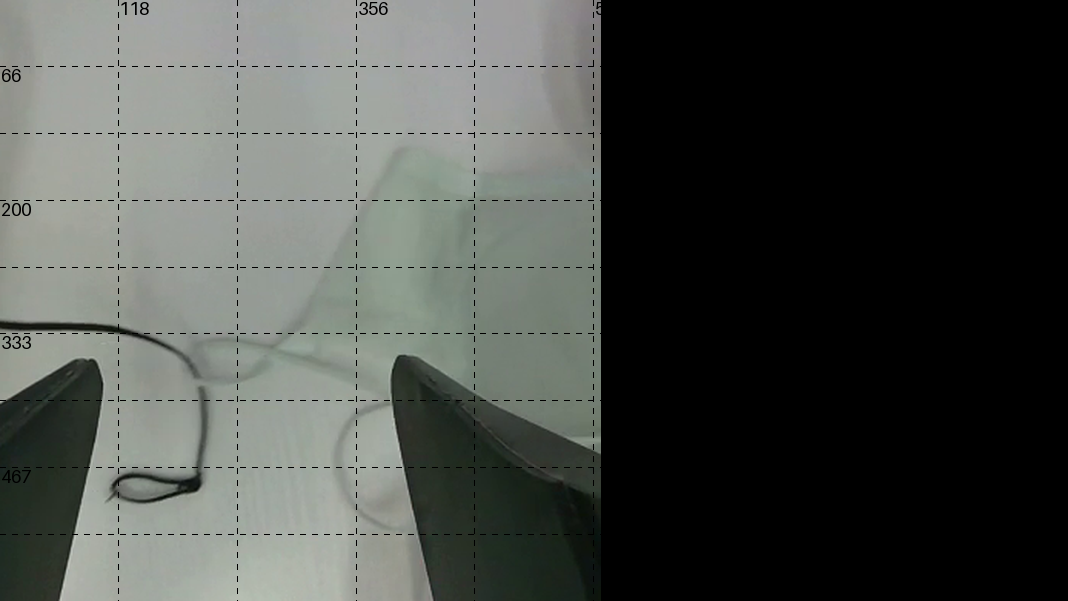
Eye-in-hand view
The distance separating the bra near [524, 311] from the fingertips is 27.8 centimeters.
